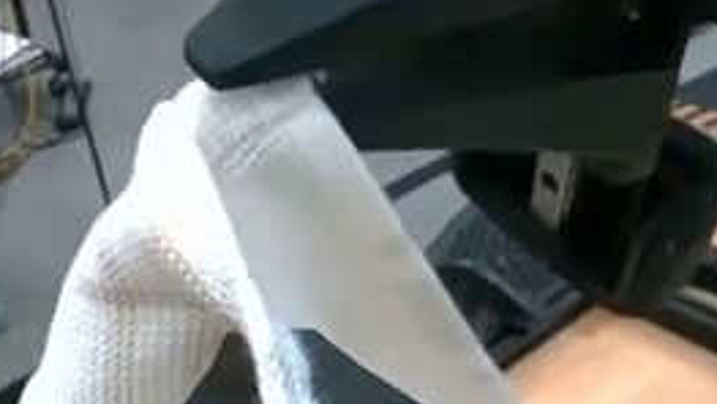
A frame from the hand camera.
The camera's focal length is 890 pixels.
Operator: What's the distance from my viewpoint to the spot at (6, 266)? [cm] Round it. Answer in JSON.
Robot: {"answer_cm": 218}
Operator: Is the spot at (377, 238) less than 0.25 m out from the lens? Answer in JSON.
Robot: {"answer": true}
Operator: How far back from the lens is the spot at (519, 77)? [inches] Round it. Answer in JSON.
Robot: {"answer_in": 6}
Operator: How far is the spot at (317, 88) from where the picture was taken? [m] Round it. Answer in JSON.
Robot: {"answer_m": 0.14}
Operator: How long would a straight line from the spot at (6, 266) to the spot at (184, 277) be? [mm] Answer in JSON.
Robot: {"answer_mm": 2263}
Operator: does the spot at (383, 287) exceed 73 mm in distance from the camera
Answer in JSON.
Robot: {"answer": true}
